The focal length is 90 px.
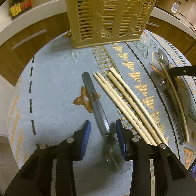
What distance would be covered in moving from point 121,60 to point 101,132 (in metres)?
0.141

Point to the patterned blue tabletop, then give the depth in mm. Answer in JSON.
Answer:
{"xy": [51, 90], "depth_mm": 148}

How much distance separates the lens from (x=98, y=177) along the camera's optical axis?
0.328 feet

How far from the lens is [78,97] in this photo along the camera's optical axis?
14.4cm

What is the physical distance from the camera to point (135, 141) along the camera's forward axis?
7.3 cm

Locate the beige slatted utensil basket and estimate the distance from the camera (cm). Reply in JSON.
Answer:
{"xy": [109, 21], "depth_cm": 13.5}

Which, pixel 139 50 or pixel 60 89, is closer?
pixel 60 89

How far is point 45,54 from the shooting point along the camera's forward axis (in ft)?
0.596

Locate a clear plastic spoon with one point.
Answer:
[97, 108]

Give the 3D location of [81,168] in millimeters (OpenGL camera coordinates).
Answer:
(-26, -103, -105)

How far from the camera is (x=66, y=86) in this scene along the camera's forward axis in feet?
0.494

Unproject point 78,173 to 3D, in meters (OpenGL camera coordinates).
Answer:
(-0.032, -0.112, -0.102)

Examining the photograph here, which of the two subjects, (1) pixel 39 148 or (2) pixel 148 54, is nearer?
(1) pixel 39 148

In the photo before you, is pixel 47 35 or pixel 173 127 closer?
pixel 173 127

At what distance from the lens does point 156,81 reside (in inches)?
6.24

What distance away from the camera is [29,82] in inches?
6.07

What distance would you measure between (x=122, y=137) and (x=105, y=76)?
0.107 meters

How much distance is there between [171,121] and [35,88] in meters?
0.266

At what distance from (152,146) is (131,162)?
6.5 cm

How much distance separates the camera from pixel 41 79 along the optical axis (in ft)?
0.513
